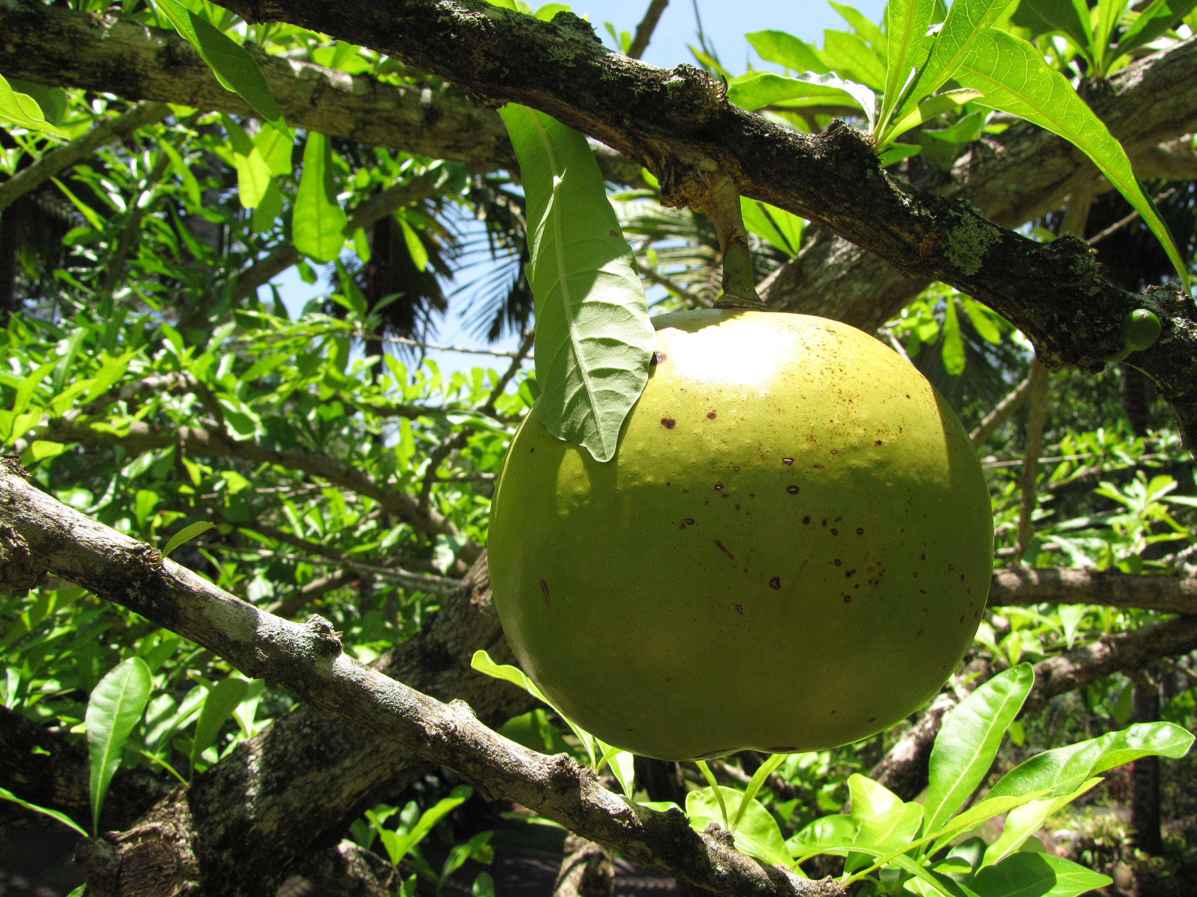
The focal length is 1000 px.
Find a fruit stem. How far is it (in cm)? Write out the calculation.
Pixel: (733, 249)
Endpoints: (721, 183), (744, 308)
Span in the image = sqrt((744 - 721)^2 + (308 - 183)^2) = 127 px
Physical span: about 5.4 cm
Distance = focal length * physical span / span in the image = 1000 * 5.4 / 127 = 42.5 cm
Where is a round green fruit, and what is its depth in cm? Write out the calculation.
Pixel: (748, 543)
Endpoints: (504, 629), (978, 464)
Span in the image = sqrt((978 - 504)^2 + (629 - 464)^2) = 502 px
Physical span: about 17.4 cm
Distance = focal length * physical span / span in the image = 1000 * 17.4 / 502 = 34.7 cm
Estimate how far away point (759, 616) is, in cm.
33.1
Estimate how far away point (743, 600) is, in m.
0.331
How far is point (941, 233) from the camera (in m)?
0.369
